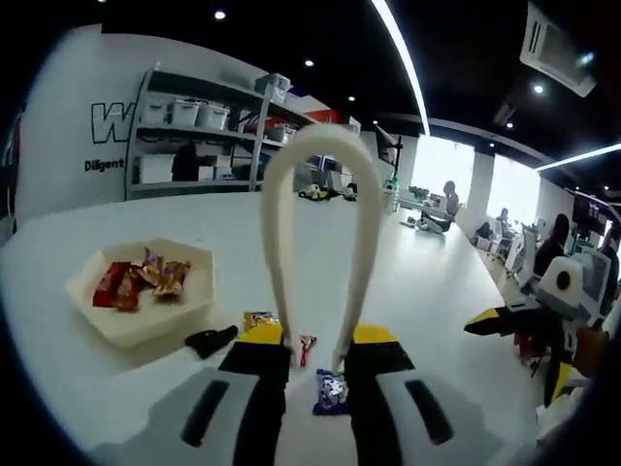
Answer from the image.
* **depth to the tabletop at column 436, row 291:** 30.7 centimetres.
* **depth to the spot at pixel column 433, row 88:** 254.3 centimetres.
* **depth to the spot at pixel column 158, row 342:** 12.2 centimetres.
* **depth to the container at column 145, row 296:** 16.6 centimetres.
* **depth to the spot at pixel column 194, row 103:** 134.8 centimetres.
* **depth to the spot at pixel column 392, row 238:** 61.8 centimetres.
